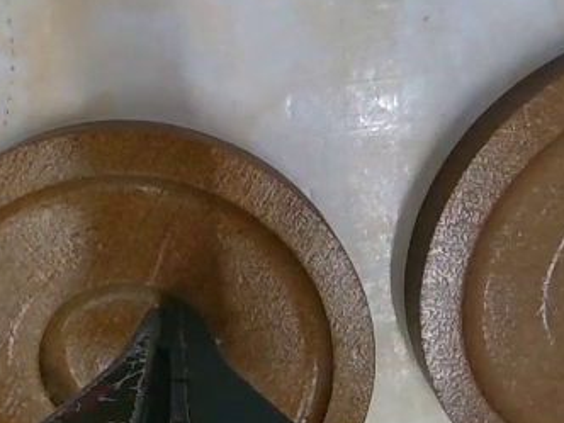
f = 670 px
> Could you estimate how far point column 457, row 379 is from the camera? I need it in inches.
I'd say 5.9in.
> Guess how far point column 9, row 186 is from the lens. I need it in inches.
5.2in, roughly.
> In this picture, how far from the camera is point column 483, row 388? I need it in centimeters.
I'd estimate 15.2cm.
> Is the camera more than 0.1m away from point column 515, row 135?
Yes
